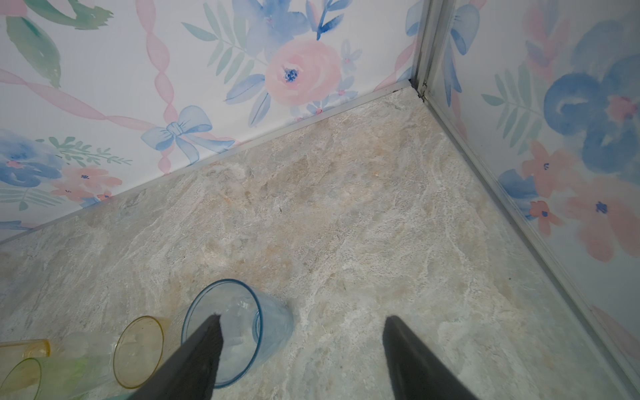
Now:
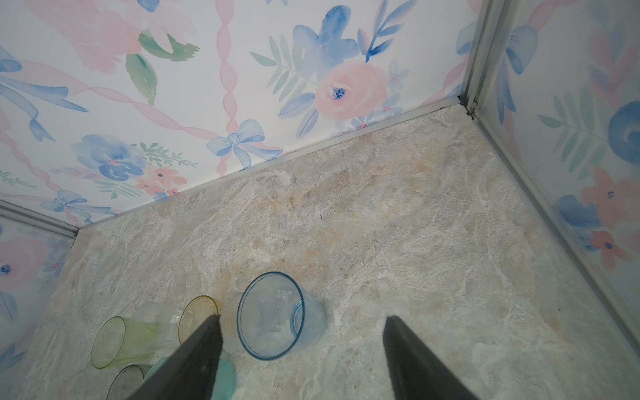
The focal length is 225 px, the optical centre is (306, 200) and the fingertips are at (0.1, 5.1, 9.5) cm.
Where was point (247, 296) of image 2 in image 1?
[193, 312]
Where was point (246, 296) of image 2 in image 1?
[192, 312]
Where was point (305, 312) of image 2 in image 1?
[264, 321]
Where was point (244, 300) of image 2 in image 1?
[190, 318]
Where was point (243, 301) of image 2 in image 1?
[188, 319]
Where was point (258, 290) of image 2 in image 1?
[211, 301]
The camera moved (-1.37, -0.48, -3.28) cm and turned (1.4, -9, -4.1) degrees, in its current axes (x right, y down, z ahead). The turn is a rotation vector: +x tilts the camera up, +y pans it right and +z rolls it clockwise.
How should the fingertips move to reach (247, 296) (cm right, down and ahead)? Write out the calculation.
In image 1: (193, 312)
Lens distortion: small
Without the rotation = (193, 312) rotated by (-1.4, 9, 4.1) degrees = (226, 305)
Shift in x = 226 - 247 = -21 px
Pixels from centre = 226 - 306 = -80 px
Depth = (focal length * move right - pixels from centre * move ahead) / shift = (225 * (-1.37) - (-80) * (-3.28)) / (-21) = (-308.25 - 262.4) / (-21) = -570.65 / (-21) = 27.2 cm
Right of the camera ≈ -7.1 cm
Down from the camera ≈ 10.8 cm
Offset = (right, down, depth) - fingertips = (-7.1, 10.8, 27.2) - (0.1, 5.1, 9.5) = (-7.2, 5.7, 17.7) cm
Between the fingers? no
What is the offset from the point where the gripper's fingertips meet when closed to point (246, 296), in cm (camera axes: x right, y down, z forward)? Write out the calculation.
In image 1: (192, 312)
Lens distortion: small
Without the rotation = (192, 312) rotated by (-1.4, 9, 4.1) degrees = (225, 304)
Shift in x = 225 - 246 = -21 px
Pixels from centre = 225 - 306 = -81 px
Depth = (focal length * move right - pixels from centre * move ahead) / shift = (225 * (-1.37) - (-81) * (-3.28)) / (-21) = (-308.25 - 265.68) / (-21) = -573.93 / (-21) = 27.3 cm
Right of the camera ≈ -7.2 cm
Down from the camera ≈ 10.9 cm
Offset = (right, down, depth) - fingertips = (-7.2, 10.9, 27.3) - (0.1, 5.1, 9.5) = (-7.3, 5.8, 17.8) cm
Between the fingers? no
